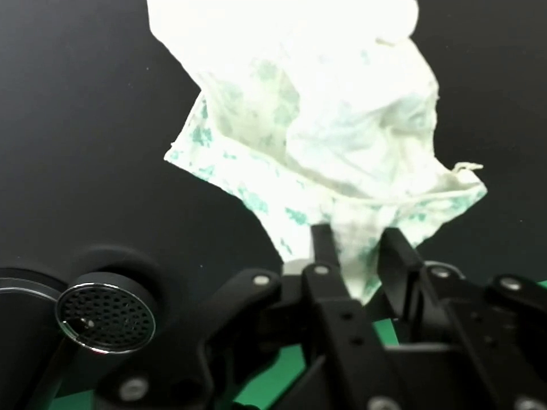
(1) How far away from the viewer does the spot at pixel (460, 41) sit? [cm] Answer in JSON.
Solution: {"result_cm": 29.2}
(2) Depth of the spot at pixel (454, 95) minus depth of the spot at pixel (415, 258)? [cm] Answer in JSON.
Solution: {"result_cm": 17.5}
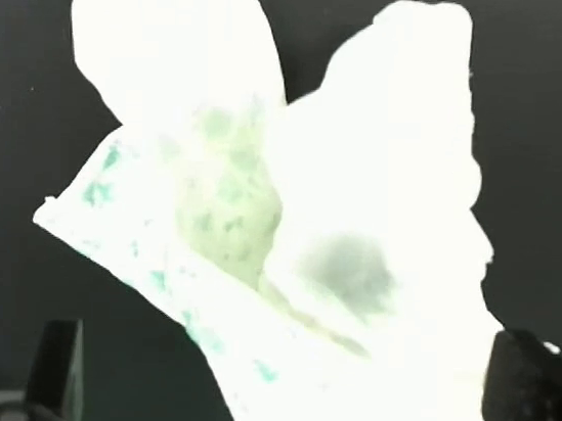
(3) How far away from the viewer does the spot at pixel (2, 126) sit? [cm] Answer in JSON.
Solution: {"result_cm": 35.5}
(4) Depth of the spot at pixel (0, 106) minus depth of the spot at pixel (418, 339)? [cm] Answer in JSON.
Solution: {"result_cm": 12.2}
